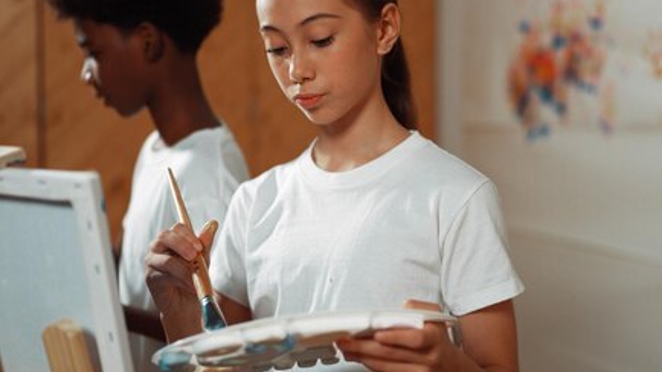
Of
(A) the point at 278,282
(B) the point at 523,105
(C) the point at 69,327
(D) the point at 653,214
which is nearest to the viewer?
(C) the point at 69,327

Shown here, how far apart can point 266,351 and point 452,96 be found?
3012mm

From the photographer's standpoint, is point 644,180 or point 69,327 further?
point 644,180

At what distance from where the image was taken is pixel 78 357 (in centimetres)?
82

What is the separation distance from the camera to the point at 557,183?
3.01 meters

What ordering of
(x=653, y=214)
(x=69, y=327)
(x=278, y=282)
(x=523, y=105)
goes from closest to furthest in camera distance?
(x=69, y=327) < (x=278, y=282) < (x=653, y=214) < (x=523, y=105)

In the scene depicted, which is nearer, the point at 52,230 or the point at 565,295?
the point at 52,230

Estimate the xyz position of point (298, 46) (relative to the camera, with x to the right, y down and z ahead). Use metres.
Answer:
(-0.03, -0.14, 0.91)

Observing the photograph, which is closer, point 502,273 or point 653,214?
point 502,273

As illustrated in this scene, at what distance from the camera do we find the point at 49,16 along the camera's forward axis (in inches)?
121

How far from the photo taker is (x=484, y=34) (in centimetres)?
344

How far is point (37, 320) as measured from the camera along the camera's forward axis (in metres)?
0.87

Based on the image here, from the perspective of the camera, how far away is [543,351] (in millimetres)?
2981

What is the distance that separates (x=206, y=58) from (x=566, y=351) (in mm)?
1607

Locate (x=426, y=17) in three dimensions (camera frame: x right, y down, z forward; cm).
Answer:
(39, -70, 369)

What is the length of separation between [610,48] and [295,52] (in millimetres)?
2055

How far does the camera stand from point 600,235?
2.78 meters

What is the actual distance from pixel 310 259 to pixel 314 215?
5 centimetres

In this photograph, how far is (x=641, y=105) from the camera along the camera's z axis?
8.50ft

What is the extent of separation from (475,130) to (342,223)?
2626mm

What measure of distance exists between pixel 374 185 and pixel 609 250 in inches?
76.9

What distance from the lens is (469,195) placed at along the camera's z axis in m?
0.91

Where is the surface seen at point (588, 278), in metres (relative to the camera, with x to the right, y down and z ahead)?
(0.82, 0.29, 2.84)
